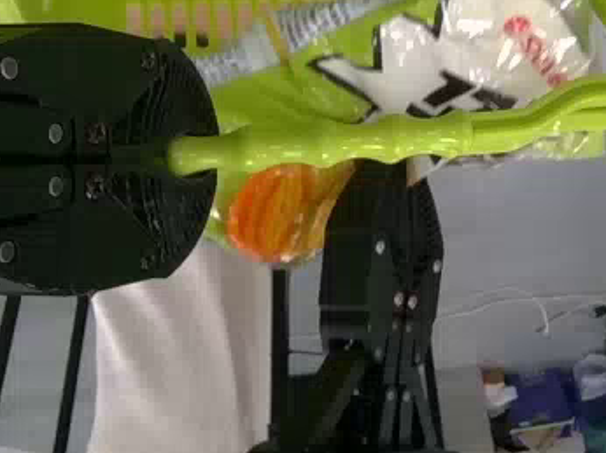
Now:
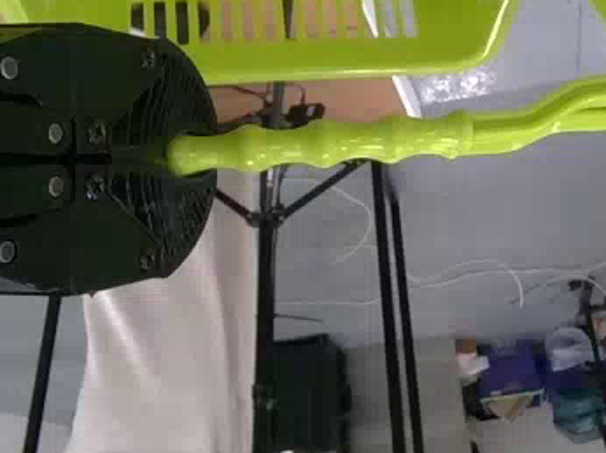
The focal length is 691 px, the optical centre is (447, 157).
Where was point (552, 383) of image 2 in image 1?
[582, 413]
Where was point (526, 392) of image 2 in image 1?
[556, 422]
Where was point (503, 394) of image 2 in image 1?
[532, 425]
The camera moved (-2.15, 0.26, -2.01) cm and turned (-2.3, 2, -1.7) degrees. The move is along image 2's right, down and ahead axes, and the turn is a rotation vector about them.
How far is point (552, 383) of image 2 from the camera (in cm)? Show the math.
Same point in image 1: (582, 413)
Lens distortion: small
With the camera's turn undone = (582, 413) rotated by (2.3, -2, 1.7) degrees = (548, 384)
Disparity in x = 548 - 552 = -4 px, too small to triangulate
Estimated depth ~ 352.3 cm
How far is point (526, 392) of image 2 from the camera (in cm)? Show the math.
Same point in image 1: (556, 422)
Lens distortion: small
With the camera's turn undone = (556, 422) rotated by (2.3, -2, 1.7) degrees = (523, 392)
Disparity in x = 523 - 526 = -3 px, too small to triangulate
Estimated depth ~ 361.4 cm
